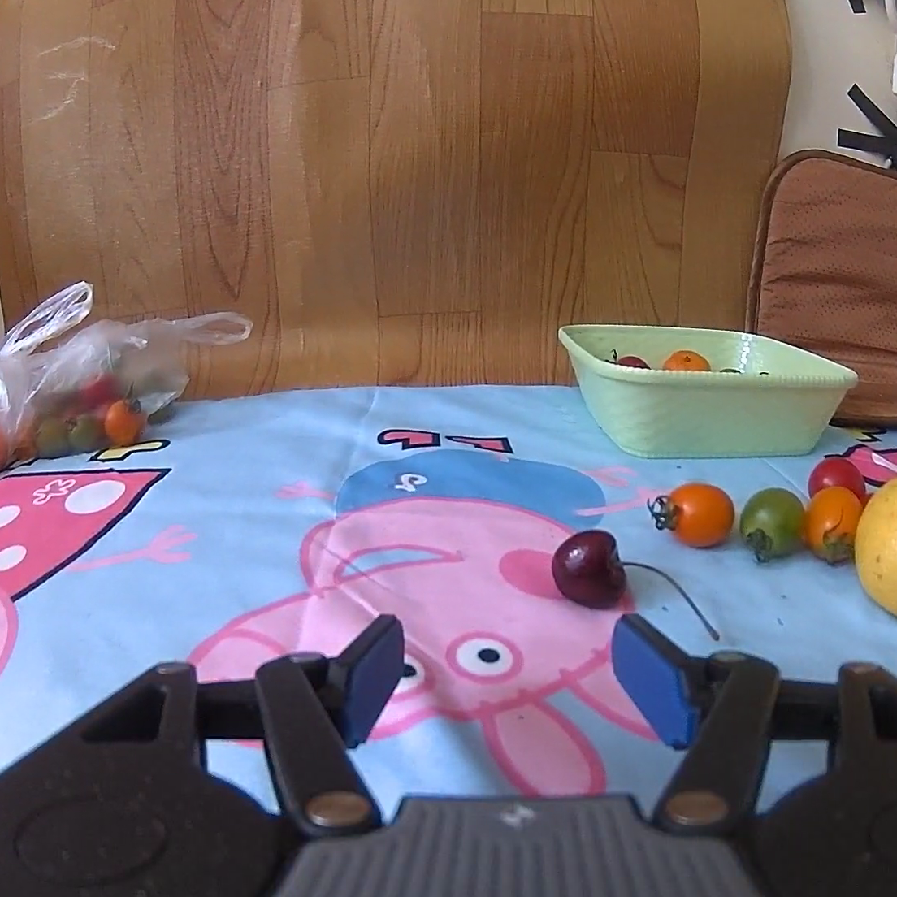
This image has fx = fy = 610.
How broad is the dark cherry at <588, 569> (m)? 0.025
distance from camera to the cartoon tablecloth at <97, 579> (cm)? 21.8
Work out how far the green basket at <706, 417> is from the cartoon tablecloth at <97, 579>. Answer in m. 0.320
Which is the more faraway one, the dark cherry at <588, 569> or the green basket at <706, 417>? green basket
